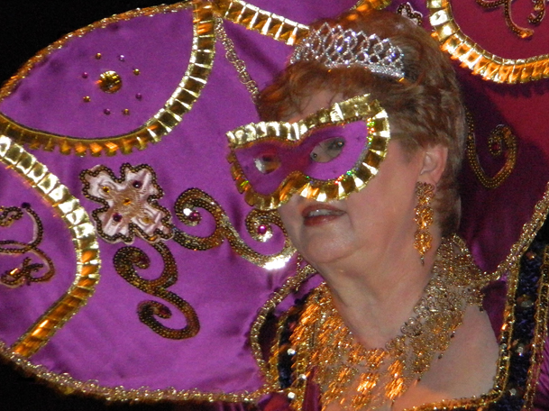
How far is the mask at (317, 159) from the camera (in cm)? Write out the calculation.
Edges: (233, 177), (390, 136)
Actual size ~ 16.0 cm
Apparent size = sqrt((390 - 233)**2 + (177 - 136)**2) = 162 px
Focal length ~ 4570 px
Distance = focal length * actual size / apparent size = 4570 * 16.0 / 162 = 451.4 cm
